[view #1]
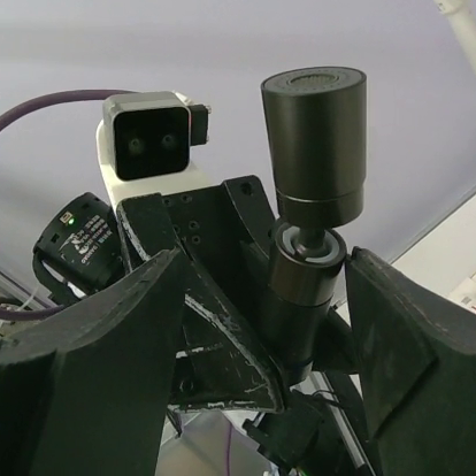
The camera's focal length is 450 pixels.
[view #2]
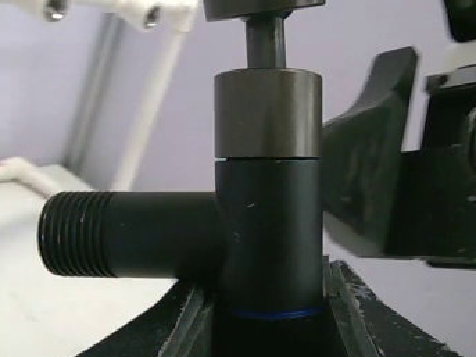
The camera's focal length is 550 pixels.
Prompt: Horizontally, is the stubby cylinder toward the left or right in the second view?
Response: left

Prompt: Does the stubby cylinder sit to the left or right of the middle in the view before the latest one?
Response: right

